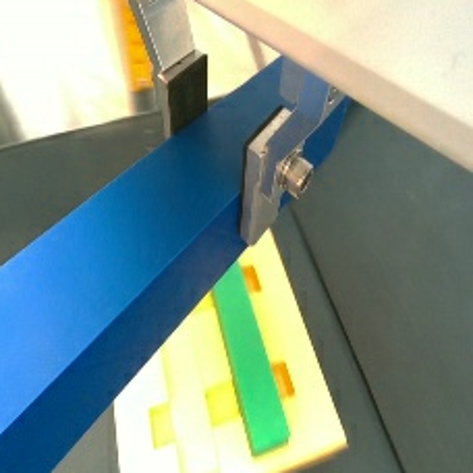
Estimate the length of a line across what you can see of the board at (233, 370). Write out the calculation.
True size ~ 22.7 cm
Opposite edges: (115, 414), (310, 343)
Size in pixels = sqrt((310 - 115)**2 + (414 - 343)**2) = 208 px
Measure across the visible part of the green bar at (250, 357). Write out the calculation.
True size ~ 3.9 cm
Opposite edges: (230, 363), (266, 353)
Size in pixels = sqrt((266 - 230)**2 + (363 - 353)**2) = 37 px
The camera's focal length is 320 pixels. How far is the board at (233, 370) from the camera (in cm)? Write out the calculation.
Depth = focal length * true size / size in pixels = 320 * 22.7 / 208 = 34.9 cm
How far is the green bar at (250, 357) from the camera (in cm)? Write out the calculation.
Depth = focal length * true size / size in pixels = 320 * 3.9 / 37 = 33.7 cm
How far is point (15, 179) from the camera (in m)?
0.406
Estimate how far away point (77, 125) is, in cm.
48.4
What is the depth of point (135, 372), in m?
0.117
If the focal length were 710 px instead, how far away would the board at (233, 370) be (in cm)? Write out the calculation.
Depth = focal length * true size / size in pixels = 710 * 22.7 / 208 = 77.5 cm
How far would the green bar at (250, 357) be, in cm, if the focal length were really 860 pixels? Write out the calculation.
Depth = focal length * true size / size in pixels = 860 * 3.9 / 37 = 90.6 cm
